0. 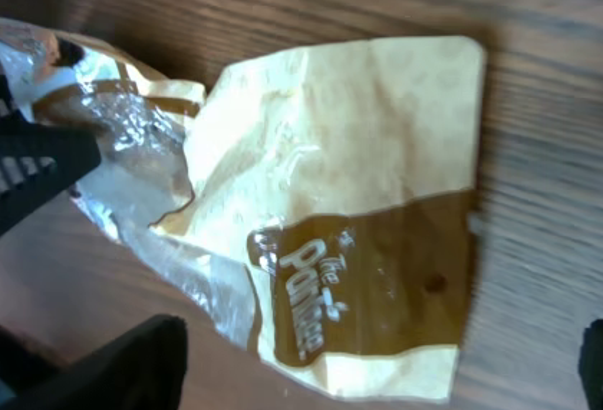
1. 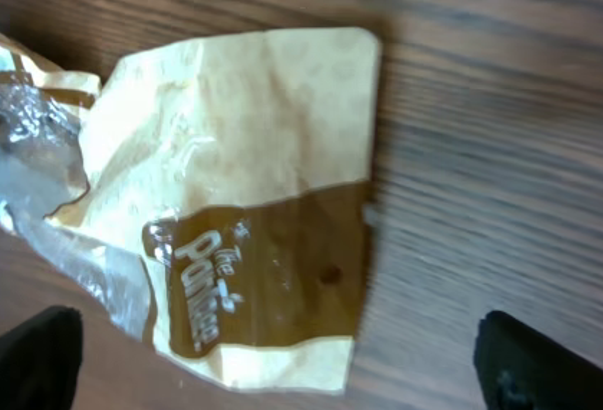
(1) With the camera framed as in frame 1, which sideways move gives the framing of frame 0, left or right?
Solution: Left
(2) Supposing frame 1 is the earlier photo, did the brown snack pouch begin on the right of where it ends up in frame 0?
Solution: No
